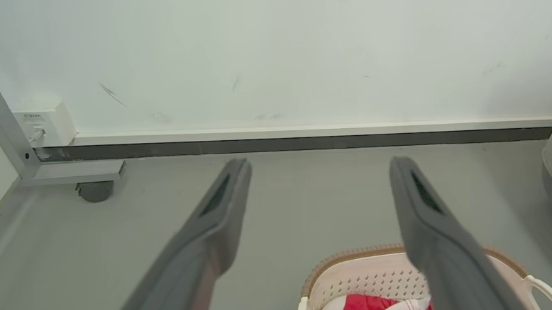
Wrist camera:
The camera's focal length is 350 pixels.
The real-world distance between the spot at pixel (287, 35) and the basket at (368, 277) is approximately 0.475 m.
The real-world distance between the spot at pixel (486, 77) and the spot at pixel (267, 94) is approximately 0.505 m.
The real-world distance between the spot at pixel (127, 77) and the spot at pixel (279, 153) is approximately 0.377 m.
